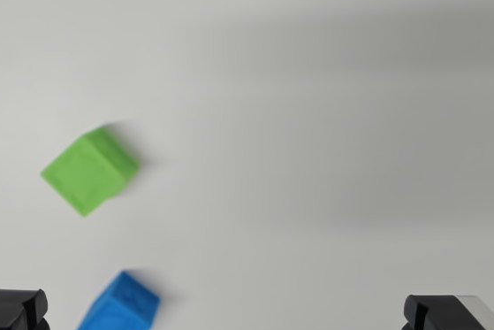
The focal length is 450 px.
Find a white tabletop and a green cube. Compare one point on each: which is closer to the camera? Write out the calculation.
White tabletop: at (326, 149), depth ≈ 44.1 cm
Green cube: at (90, 172), depth ≈ 39.8 cm
Compare the depths: 39.8 < 44.1
Closer to the camera: green cube
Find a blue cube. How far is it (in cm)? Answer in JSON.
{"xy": [117, 316], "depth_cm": 43.3}
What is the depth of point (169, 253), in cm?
47.1
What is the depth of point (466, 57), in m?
0.417
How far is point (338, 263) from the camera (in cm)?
47.3
